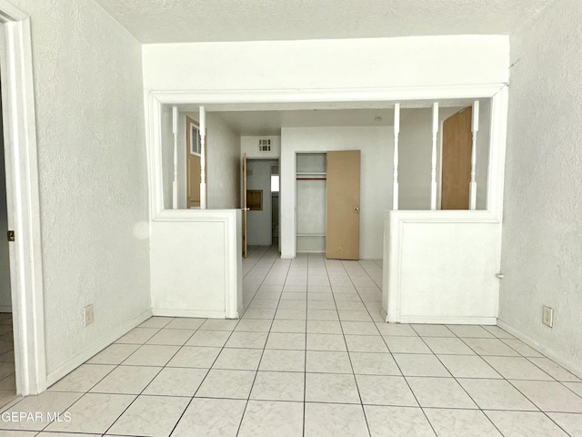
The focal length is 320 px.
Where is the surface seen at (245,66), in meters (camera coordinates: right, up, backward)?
(-0.42, 1.38, -2.87)

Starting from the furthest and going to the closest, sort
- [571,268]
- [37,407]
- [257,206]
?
[257,206], [571,268], [37,407]

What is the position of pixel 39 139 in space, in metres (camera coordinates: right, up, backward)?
(-1.44, 0.45, -1.81)

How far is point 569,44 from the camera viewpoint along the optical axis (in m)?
2.07

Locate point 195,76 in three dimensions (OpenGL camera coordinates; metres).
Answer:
(-0.89, 1.31, -2.91)

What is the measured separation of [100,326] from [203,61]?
2.38m

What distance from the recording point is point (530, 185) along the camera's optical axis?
7.93 feet

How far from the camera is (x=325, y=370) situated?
2.04 meters

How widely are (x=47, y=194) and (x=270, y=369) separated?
1.74 m

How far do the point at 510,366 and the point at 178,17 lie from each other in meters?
3.48

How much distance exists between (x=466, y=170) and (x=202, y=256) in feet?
9.05

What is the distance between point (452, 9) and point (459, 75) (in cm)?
57

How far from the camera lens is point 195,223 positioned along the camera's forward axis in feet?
9.79

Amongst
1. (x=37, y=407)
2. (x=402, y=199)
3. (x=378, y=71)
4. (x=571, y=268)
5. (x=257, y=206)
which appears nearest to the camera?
(x=37, y=407)

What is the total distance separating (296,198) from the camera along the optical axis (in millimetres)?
6715

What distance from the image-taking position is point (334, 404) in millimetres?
1689

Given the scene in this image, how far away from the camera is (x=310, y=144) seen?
19.9ft

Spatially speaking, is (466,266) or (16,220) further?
(466,266)

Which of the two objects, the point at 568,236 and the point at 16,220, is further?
the point at 568,236

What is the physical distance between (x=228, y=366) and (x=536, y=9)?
11.0 ft

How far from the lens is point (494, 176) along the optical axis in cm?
274

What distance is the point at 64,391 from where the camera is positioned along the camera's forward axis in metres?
1.83

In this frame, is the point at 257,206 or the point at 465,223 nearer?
the point at 465,223
